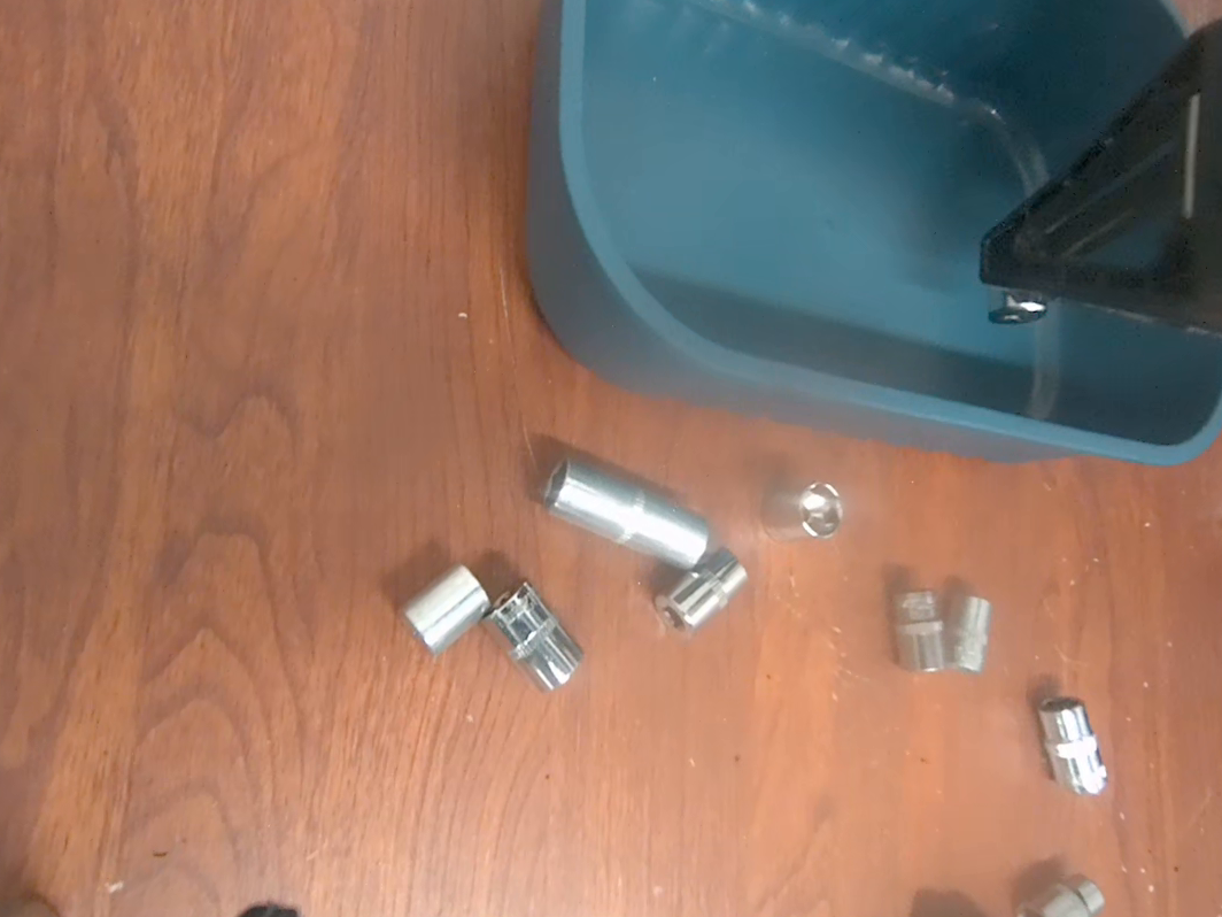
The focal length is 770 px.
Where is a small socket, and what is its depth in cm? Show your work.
Pixel: (716, 577)
Edges: (667, 622), (738, 561)
Apparent size = √((738 - 667)² + (622 - 561)²) = 94 px
Physical size ≈ 2.8 cm
Depth = focal length × physical size / apparent size = 770 × 2.8 / 94 = 22.9 cm
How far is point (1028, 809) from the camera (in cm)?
28.6
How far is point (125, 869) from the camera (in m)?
0.179
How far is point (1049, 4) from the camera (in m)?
0.283
